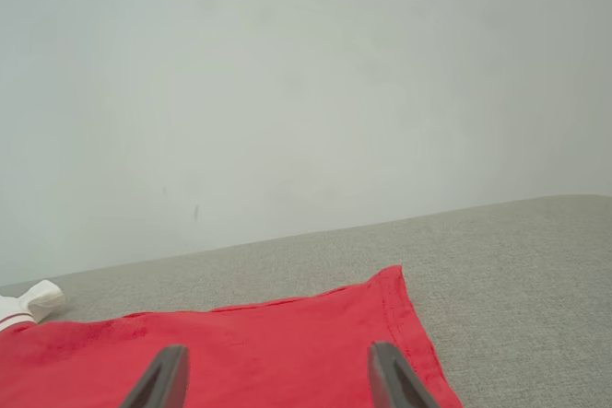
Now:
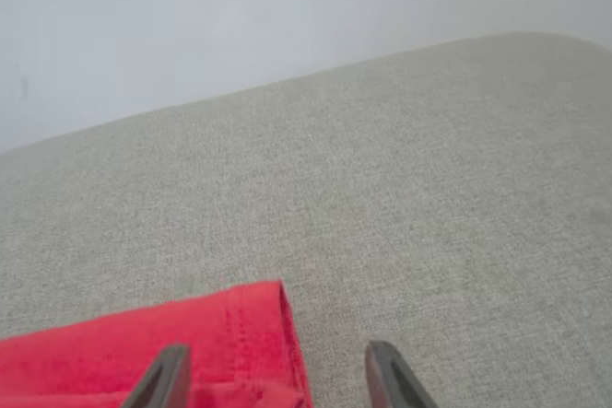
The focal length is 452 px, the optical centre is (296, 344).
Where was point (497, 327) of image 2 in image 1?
[583, 370]
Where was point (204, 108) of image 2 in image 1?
[347, 234]
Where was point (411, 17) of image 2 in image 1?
[493, 180]
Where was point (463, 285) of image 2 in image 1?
[558, 346]
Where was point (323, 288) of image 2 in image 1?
[463, 343]
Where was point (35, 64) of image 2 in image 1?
[211, 196]
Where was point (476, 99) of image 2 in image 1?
[554, 239]
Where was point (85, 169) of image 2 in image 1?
[270, 267]
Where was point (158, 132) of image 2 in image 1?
[318, 247]
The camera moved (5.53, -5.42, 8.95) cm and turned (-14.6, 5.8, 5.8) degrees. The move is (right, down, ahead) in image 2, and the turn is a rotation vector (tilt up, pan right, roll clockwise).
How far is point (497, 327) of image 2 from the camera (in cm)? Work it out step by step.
Same point in image 1: (583, 370)
Lens distortion: small
Without the rotation = (583, 370) rotated by (14.6, -5.8, -5.8) degrees = (524, 229)
Parallax in y = 229 - 327 = -98 px
Pixels from centre = 229 - 344 = -115 px
Depth = (focal length × move down - pixels from centre × move ahead) / parallax = (452 × (-5.42) - (-115) × 8.95) / (-98) = (-2449.84 - (-1029.25)) / (-98) = -1420.59 / (-98) = 14.5 cm
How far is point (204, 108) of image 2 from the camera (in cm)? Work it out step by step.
Same point in image 1: (347, 234)
Lens distortion: small
Without the rotation = (347, 234) rotated by (14.6, -5.8, -5.8) degrees = (285, 99)
Parallax in x = 285 - 204 = 81 px
Pixels from centre = 285 - 296 = -11 px
Depth = (focal length × move right - pixels from centre × move ahead) / parallax = (452 × 5.53 - (-11) × 8.95) / 81 = (2499.56 - (-98.45)) / 81 = 2598.01 / 81 = 32.1 cm
